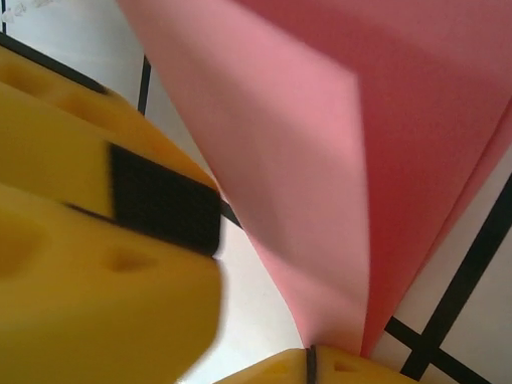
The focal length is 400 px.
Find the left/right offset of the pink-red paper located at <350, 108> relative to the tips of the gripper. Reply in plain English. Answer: The left/right displacement of the pink-red paper located at <350, 108> relative to the tool tip is 0.006 m right.
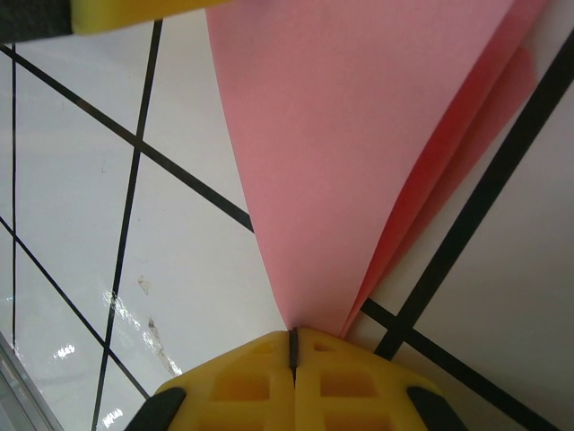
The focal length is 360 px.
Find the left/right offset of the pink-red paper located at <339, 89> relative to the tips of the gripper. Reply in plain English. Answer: The left/right displacement of the pink-red paper located at <339, 89> relative to the tool tip is 0.009 m right.
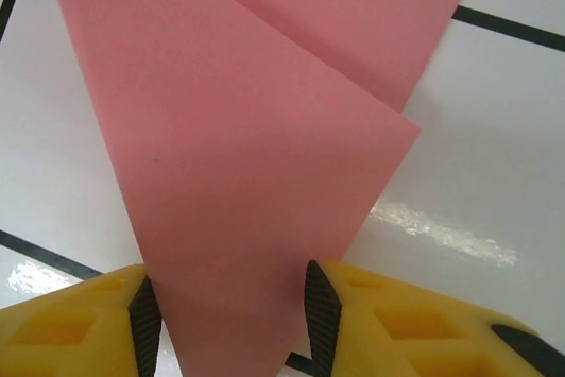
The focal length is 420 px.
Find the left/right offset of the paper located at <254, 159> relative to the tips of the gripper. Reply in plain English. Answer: The left/right displacement of the paper located at <254, 159> relative to the tool tip is 0.005 m right.
